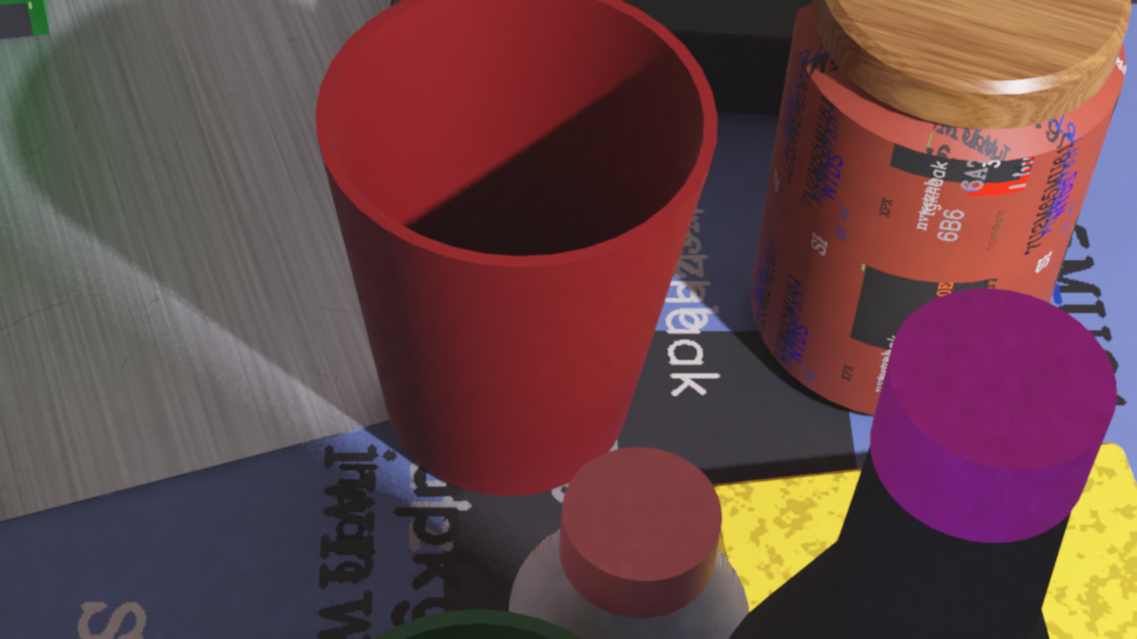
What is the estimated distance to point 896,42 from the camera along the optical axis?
0.485 meters

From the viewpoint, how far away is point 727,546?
20.20 inches

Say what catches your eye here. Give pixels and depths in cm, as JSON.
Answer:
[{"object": "cup", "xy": [516, 178], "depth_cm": 55.7}]

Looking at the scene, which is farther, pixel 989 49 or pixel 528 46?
pixel 528 46

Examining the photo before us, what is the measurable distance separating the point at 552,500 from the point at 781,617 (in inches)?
8.31

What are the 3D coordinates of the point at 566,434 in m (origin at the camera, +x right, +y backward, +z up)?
(-0.001, -0.531, -0.028)

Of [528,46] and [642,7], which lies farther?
[642,7]

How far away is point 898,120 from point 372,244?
120 mm

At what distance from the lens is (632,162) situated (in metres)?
0.535

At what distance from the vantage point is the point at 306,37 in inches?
25.64

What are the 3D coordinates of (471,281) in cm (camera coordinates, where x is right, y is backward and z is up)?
(-2.1, -46.9, 0.8)

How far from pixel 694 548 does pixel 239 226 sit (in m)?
0.237

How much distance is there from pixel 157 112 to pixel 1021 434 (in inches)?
15.52

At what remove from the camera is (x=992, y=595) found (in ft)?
1.001

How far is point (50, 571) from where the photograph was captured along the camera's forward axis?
1.752ft

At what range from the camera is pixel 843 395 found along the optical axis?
0.565 meters

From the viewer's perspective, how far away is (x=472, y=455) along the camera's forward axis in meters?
0.536

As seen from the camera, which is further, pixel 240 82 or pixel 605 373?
pixel 240 82
